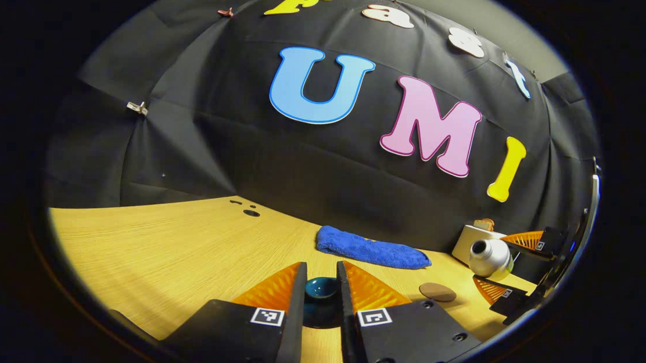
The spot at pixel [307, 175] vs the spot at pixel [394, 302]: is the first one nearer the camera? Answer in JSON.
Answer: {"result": false}
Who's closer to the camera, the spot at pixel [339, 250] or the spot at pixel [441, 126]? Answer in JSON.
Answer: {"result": "spot at pixel [339, 250]"}
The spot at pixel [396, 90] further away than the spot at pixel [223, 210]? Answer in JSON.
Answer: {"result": true}
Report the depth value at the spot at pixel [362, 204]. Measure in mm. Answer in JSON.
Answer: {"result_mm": 588}
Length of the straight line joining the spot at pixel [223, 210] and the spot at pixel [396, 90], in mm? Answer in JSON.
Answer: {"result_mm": 703}
